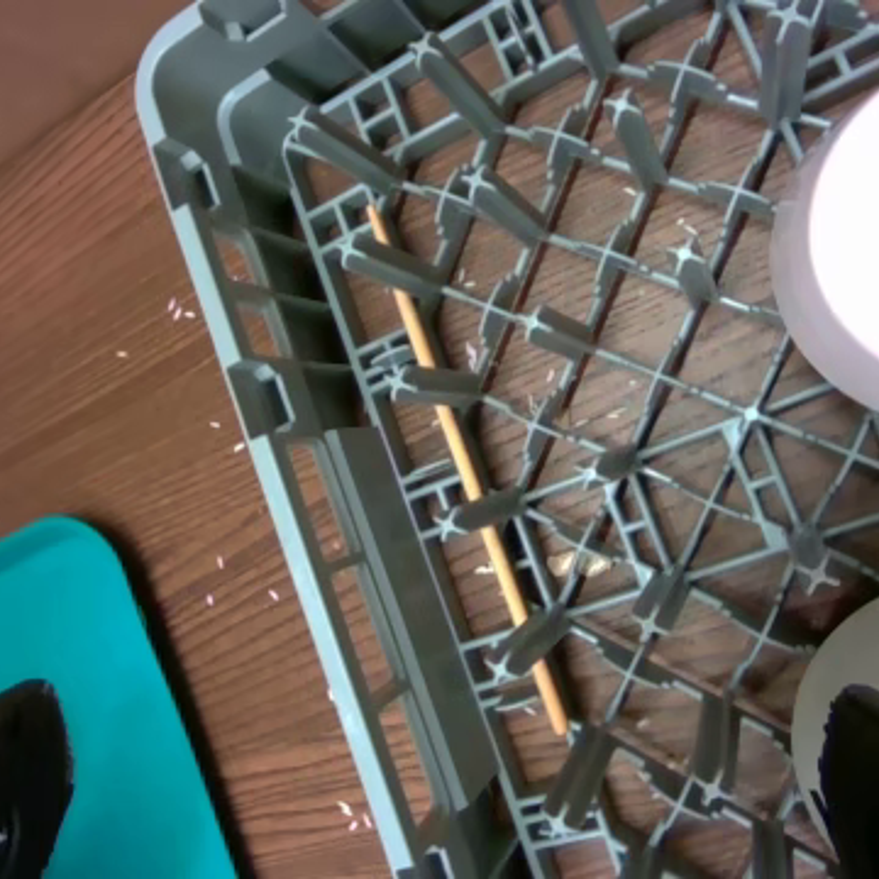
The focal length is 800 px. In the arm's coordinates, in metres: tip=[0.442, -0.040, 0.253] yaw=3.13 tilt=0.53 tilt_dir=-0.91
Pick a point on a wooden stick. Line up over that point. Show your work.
Wooden stick: pixel (452, 428)
Where the gripper would land: (652, 513)
Offset right in the image ≈ -0.081 m
Offset up in the image ≈ 0.034 m
Image right, in the arm's axes = (cos(yaw), sin(yaw)) = (cos(3.13), sin(3.13)) = (-1.000, 0.012)
Image up, in the arm's axes = (-sin(yaw), cos(yaw)) = (-0.012, -1.000)
Move = offset right × image right + offset up × image up = -0.081 × (-1.000, 0.012) + 0.034 × (-0.012, -1.000) = (0.081, -0.035) m
Target = tip + move = (0.442, -0.040) + (0.081, -0.035) = (0.523, -0.075) m
Distance to move = √(0.081² + (-0.035)²) = 0.088 m
Already lined up (within 0.02 m)? 0.088 ≥ 0.02, so no
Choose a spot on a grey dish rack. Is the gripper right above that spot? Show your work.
Grey dish rack: pixel (279, 184)
Where the gripper would land: (652, 513)
Offset right in the image ≈ -0.171 m
Offset up in the image ≈ 0.148 m
Image right, in the arm's axes = (cos(yaw), sin(yaw)) = (cos(3.13), sin(3.13)) = (-1.000, 0.012)
Image up, in the arm's axes = (-sin(yaw), cos(yaw)) = (-0.012, -1.000)
Move = offset right × image right + offset up × image up = -0.171 × (-1.000, 0.012) + 0.148 × (-0.012, -1.000) = (0.169, -0.150) m
Target = tip + move = (0.442, -0.040) + (0.169, -0.150) = (0.611, -0.190) m
Distance to move = √(0.169² + (-0.150)²) = 0.226 m
Lined up (within 0.02 m)? 0.226 ≥ 0.02, so no
